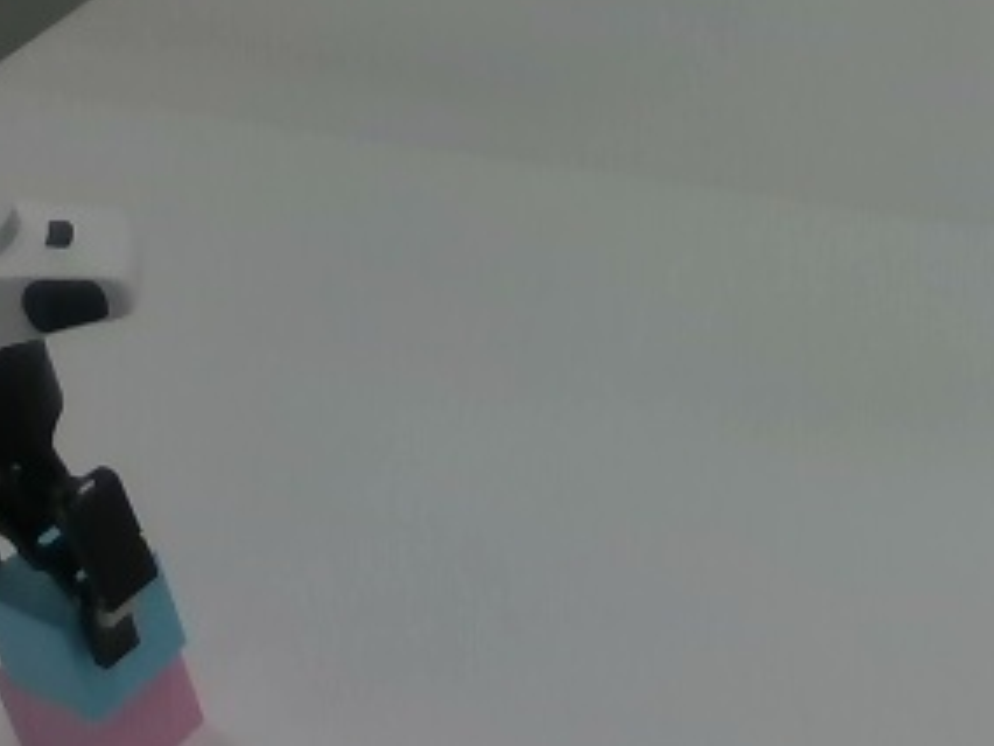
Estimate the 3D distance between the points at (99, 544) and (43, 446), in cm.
4.9
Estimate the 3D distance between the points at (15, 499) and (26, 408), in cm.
4.5
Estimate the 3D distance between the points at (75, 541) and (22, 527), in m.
0.035
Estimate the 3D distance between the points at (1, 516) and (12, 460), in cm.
3.3
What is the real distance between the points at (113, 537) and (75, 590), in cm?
3.6
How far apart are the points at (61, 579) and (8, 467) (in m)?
0.057
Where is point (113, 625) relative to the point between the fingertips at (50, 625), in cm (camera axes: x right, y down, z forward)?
4.0, -0.7, -4.6
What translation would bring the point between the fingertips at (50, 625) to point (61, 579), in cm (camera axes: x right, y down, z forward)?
2.0, -2.9, -5.8
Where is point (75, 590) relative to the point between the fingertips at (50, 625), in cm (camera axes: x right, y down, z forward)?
2.7, -2.5, -6.1
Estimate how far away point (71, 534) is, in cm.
90.1
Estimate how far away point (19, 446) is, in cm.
90.1
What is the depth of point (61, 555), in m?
0.927
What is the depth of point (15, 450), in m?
0.900
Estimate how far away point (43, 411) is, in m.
0.909
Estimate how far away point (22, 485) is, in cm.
90.8
